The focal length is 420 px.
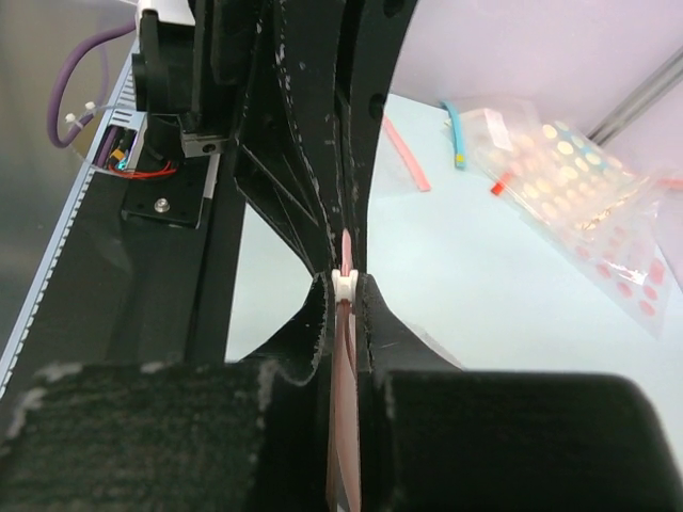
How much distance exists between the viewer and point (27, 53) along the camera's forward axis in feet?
1.64

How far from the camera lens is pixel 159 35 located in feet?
1.19

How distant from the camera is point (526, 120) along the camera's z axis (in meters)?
0.78

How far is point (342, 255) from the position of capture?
162mm

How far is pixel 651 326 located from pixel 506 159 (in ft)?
1.08

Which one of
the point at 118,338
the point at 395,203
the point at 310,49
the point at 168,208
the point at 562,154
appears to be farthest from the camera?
the point at 562,154

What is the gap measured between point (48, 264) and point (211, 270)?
13.8 centimetres

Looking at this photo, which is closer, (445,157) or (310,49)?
(310,49)

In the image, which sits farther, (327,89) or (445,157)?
(445,157)

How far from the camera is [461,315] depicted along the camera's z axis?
1.613 feet

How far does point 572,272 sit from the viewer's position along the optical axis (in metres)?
0.60

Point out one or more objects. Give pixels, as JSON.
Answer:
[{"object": "zipper", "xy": [345, 427]}]

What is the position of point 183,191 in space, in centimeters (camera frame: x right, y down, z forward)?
(-16.7, -3.6, 45.1)

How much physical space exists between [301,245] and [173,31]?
28.5cm

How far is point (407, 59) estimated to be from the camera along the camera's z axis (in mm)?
733

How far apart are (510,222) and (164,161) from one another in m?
0.47

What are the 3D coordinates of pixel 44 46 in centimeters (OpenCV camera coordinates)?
(-35.1, -20.7, 51.5)

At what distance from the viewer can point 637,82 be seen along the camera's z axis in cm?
78.8
